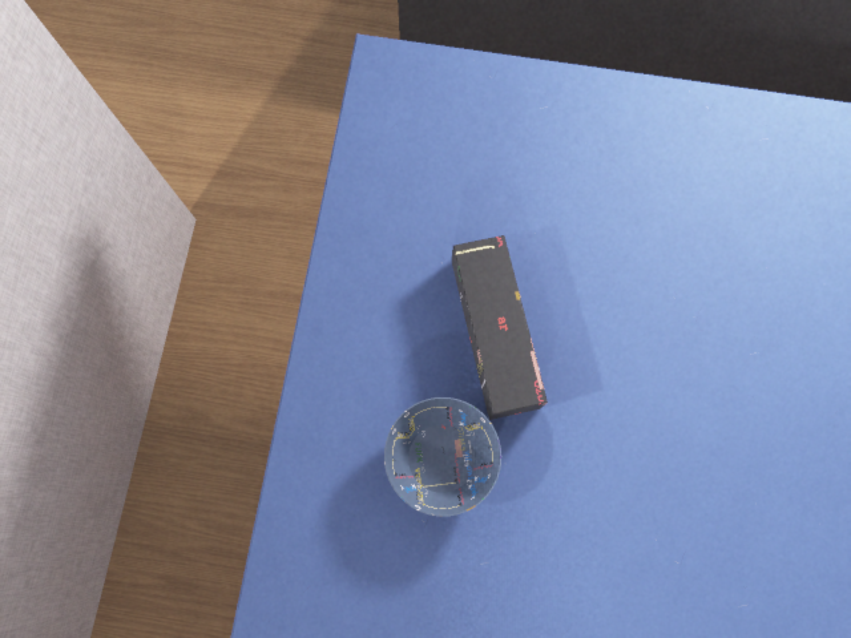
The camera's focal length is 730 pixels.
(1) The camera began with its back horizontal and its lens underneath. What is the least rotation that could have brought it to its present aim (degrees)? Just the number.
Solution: 14
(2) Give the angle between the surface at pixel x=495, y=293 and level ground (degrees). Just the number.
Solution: 0
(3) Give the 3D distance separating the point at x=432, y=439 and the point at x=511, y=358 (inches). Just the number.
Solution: 4
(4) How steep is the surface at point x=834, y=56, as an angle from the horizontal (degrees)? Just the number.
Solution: 90
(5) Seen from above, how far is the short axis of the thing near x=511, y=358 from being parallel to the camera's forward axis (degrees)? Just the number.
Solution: 78
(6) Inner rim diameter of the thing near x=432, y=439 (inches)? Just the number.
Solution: 3
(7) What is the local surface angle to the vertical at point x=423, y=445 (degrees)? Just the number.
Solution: 90
